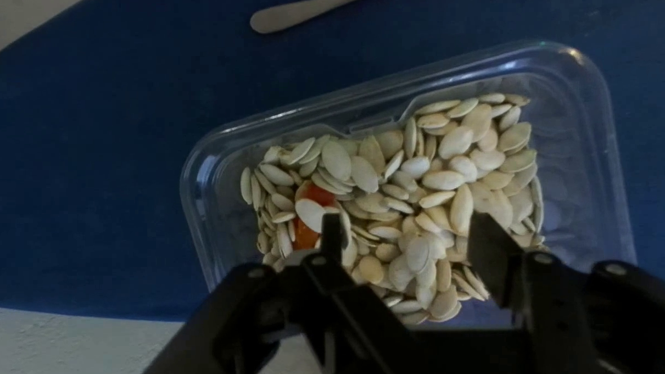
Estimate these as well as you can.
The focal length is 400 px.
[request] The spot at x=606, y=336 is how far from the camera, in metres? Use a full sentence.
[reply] The spot at x=606, y=336 sits 0.12 metres from the camera.
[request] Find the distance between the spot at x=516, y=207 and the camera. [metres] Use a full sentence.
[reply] The estimated depth of the spot at x=516, y=207 from the camera is 0.20 metres.
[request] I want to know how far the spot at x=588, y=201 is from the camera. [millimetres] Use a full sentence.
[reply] The spot at x=588, y=201 lies at roughly 188 millimetres from the camera.
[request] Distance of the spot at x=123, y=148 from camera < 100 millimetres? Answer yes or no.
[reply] no
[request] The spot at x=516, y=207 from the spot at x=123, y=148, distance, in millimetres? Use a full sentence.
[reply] The distance separating the spot at x=516, y=207 and the spot at x=123, y=148 is roughly 238 millimetres.
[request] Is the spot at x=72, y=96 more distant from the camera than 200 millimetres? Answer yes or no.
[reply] yes
